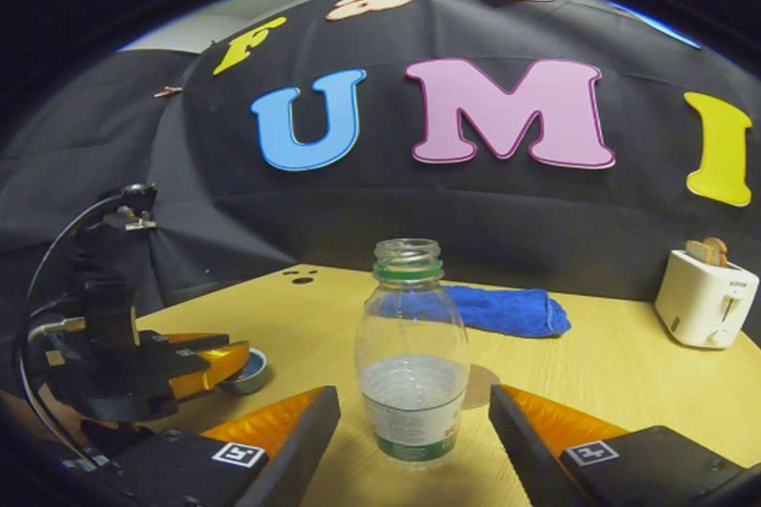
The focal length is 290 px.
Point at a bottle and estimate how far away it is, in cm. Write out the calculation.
Position in the image: (412, 351)
Endpoints: (354, 351), (468, 351)
Size in the image = 468 − 354 = 114 px
Actual size ≈ 6.5 cm
Distance = focal length × actual size / size in the image = 290 × 6.5 / 114 = 16.5 cm
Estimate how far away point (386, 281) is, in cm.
14.6
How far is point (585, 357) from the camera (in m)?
0.367
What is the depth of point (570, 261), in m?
0.542
